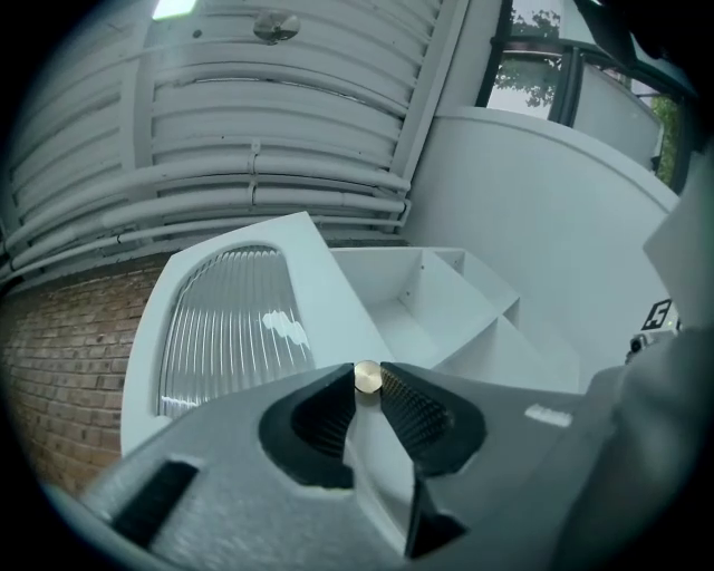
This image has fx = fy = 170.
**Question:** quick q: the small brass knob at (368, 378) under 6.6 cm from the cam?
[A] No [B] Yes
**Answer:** A

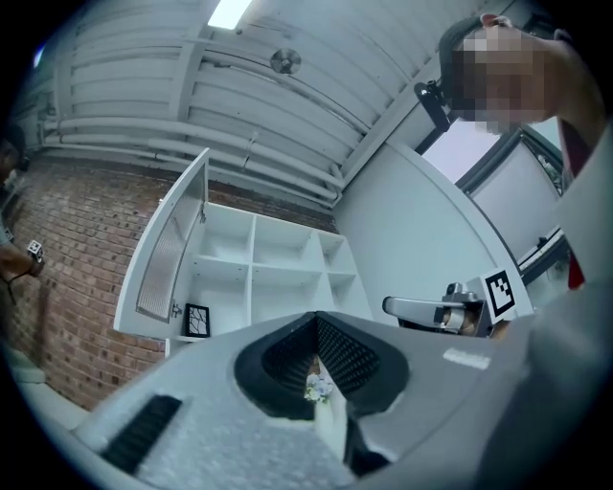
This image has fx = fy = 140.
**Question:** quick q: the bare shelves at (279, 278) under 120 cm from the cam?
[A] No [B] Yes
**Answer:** B

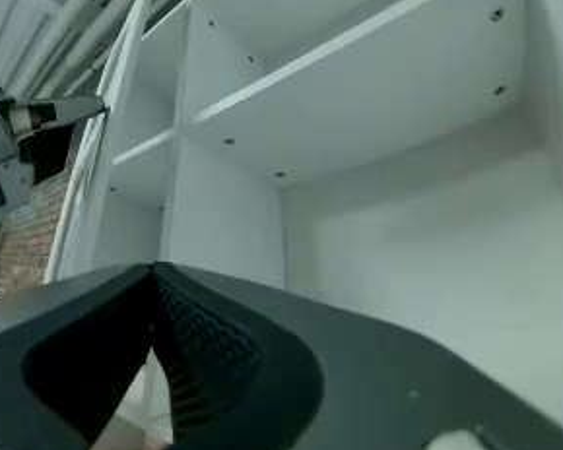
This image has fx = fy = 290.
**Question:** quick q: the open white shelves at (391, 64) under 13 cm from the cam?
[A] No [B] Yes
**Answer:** A

